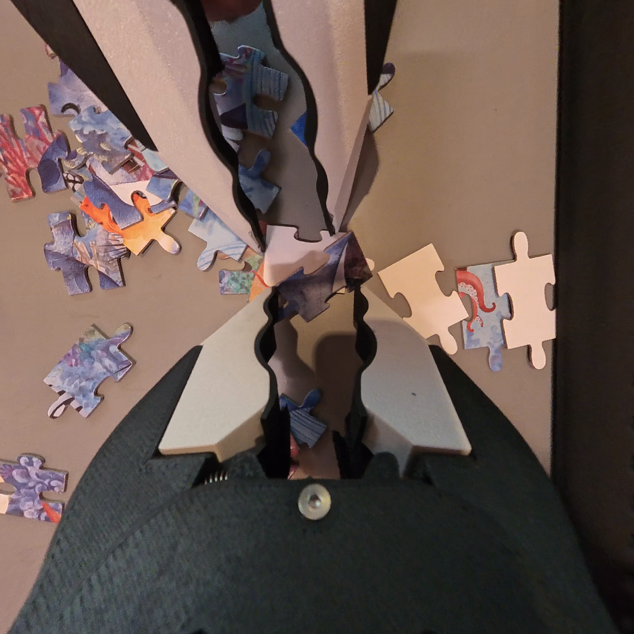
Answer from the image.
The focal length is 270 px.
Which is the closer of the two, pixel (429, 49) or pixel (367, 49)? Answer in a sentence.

The nearer to the camera, of pixel (429, 49) and pixel (367, 49), is pixel (367, 49).

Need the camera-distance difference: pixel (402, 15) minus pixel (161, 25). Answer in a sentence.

The extra depth of pixel (402, 15) over pixel (161, 25) is 7.1 cm.

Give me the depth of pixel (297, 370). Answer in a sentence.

The image puts pixel (297, 370) at a depth of 15.8 cm.

